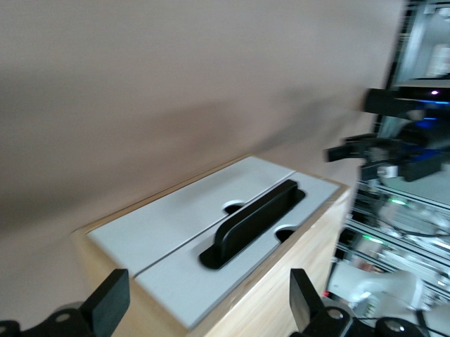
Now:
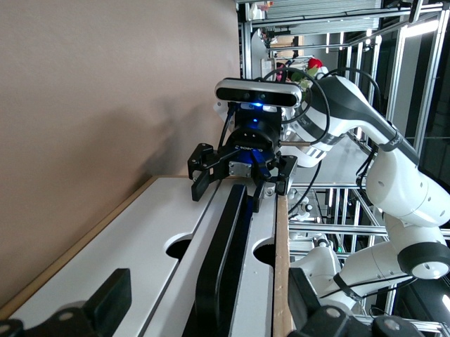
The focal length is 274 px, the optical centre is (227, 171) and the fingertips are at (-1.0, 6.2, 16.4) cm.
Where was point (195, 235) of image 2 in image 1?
[246, 204]
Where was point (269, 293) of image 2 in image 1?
[265, 256]
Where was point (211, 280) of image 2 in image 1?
[225, 230]
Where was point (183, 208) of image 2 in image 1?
[252, 183]
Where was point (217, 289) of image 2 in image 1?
[227, 236]
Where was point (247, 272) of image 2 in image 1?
[261, 240]
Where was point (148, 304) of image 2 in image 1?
[196, 230]
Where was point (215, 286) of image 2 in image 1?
[226, 234]
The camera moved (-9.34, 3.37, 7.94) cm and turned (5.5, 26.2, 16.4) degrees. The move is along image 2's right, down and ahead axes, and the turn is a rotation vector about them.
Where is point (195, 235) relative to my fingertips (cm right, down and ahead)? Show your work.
Same point in image 1: (246, 204)
Lens distortion: small
Corrected for the turn = (246, 204) rotated by (-5.5, -26.2, -16.4) degrees = (130, 246)
Shift in x = 130 − 195 = -65 px
Pixels from centre = 130 − 227 = -97 px
Depth = (focal length × move right − pixels from centre × move ahead) ÷ shift = (274 × (-9.34) − (-97) × 7.94) ÷ (-65) = (-2559.16 − (-770.18)) ÷ (-65) = -1788.98 ÷ (-65) = 27.5 cm
Right of the camera = (x − centre x) × depth ÷ focal length = (195 − 227) × 27.5 ÷ 274 = -3.2 cm
Down from the camera = (y − centre y) × depth ÷ focal length = (235 − 171) × 27.5 ÷ 274 = 6.4 cm
From the fingertips = (right, down, depth) − fingertips = (-3.2, 6.4, 27.5) − (-1.0, 6.2, 16.4) = (-2.2, 0.2, 11.1) cm
Would closing now pinch that exact spot? no
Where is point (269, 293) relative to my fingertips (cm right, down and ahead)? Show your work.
Same point in image 1: (265, 256)
Lens distortion: small
Corrected for the turn = (265, 256) rotated by (-5.5, -26.2, -16.4) degrees = (166, 292)
Shift in x = 166 − 269 = -103 px
Pixels from centre = 166 − 227 = -61 px
Depth = (focal length × move right − pixels from centre × move ahead) ÷ shift = (274 × (-9.34) − (-61) × 7.94) ÷ (-103) = (-2559.16 − (-484.34)) ÷ (-103) = -2074.82 ÷ (-103) = 20.1 cm
Right of the camera = (x − centre x) × depth ÷ focal length = (269 − 227) × 20.1 ÷ 274 = 3.1 cm
Down from the camera = (y − centre y) × depth ÷ focal length = (293 − 171) × 20.1 ÷ 274 = 8.9 cm
From the fingertips = (right, down, depth) − fingertips = (3.1, 8.9, 20.1) − (-1.0, 6.2, 16.4) = (4.1, 2.7, 3.7) cm
Would closing now pinch that exact spot? no
